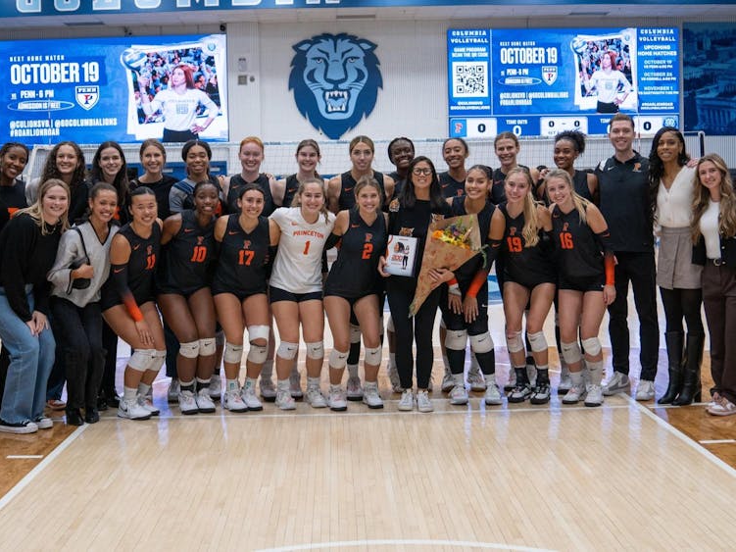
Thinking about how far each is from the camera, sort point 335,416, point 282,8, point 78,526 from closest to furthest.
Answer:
point 78,526 → point 335,416 → point 282,8

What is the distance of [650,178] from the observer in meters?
5.65

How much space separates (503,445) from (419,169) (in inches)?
69.8

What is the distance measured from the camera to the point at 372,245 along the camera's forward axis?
18.1 ft

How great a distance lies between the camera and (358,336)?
5975 mm

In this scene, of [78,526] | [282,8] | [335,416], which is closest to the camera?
[78,526]

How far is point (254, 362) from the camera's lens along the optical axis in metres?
5.54

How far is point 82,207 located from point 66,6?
42.0ft

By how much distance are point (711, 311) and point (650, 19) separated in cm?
1428

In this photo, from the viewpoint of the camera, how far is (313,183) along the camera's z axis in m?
5.43

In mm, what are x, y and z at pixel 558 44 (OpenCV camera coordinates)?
(3790, -4617, 17469)

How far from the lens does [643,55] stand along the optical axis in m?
17.7

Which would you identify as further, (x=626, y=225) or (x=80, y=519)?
(x=626, y=225)

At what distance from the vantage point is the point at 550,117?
17368 millimetres

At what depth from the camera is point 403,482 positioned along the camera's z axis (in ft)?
13.7

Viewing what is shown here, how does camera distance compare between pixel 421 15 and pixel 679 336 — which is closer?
pixel 679 336

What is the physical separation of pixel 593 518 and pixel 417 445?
50.9 inches

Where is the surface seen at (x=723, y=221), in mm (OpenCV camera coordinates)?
(2102, -325, 5217)

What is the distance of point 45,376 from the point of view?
510cm

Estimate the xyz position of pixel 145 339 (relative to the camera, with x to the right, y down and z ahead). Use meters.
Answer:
(-1.36, 0.39, 5.25)

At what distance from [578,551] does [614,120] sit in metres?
3.29

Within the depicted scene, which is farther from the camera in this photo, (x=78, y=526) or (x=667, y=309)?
(x=667, y=309)

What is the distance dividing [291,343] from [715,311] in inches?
103
